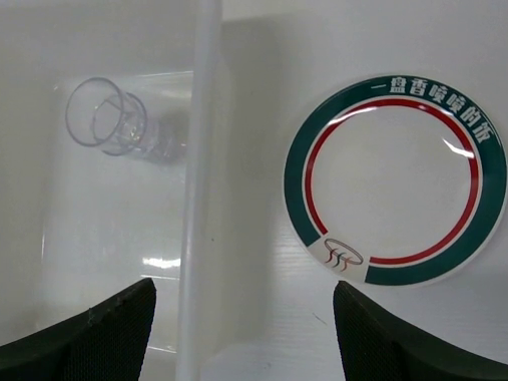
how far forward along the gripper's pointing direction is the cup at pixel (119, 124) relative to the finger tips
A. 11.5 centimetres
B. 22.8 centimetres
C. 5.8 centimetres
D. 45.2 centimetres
B
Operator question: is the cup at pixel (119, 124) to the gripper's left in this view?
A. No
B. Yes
B
